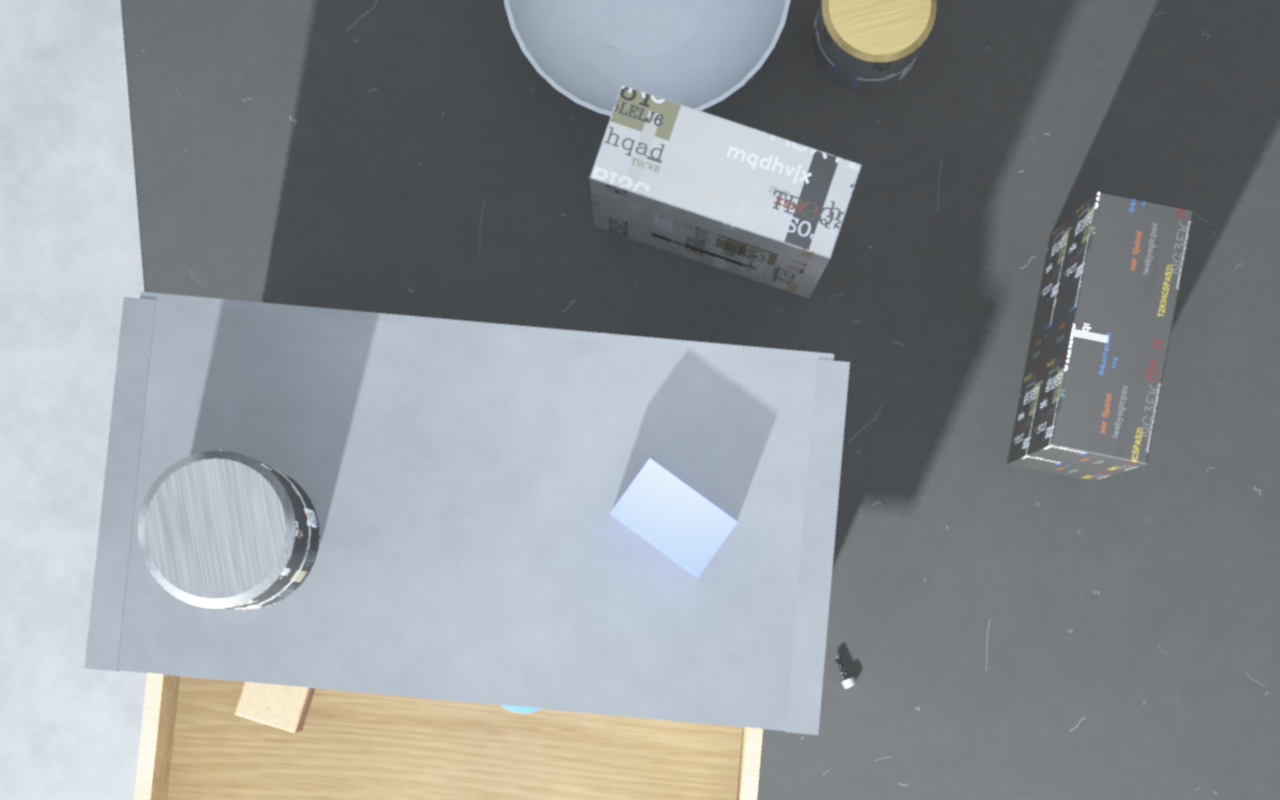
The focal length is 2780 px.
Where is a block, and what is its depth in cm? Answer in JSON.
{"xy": [673, 518], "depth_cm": 139.0}
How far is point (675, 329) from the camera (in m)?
1.882
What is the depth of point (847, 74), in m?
1.848
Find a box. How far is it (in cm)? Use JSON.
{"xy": [719, 191], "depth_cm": 168.2}
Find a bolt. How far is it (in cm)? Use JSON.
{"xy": [848, 679], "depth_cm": 185.3}
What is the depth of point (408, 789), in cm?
148.5
